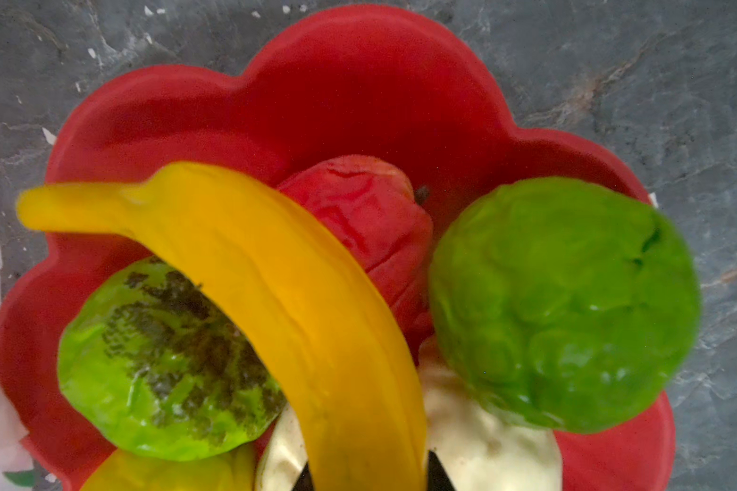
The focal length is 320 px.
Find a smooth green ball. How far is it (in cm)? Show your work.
Pixel: (565, 303)
Edges: (548, 428), (578, 180)
Span in the image = √((578 - 548)² + (428 - 180)²) = 250 px
True span ≈ 6.2 cm
Depth = focal length · true span / span in the image = 320 · 6.2 / 250 = 7.9 cm
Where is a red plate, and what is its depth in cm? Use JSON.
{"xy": [360, 73], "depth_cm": 10.3}
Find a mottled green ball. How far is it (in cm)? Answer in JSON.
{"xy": [158, 362], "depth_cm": 9.5}
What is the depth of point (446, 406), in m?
0.115
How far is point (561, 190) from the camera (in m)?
0.084
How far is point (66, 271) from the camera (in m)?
0.117
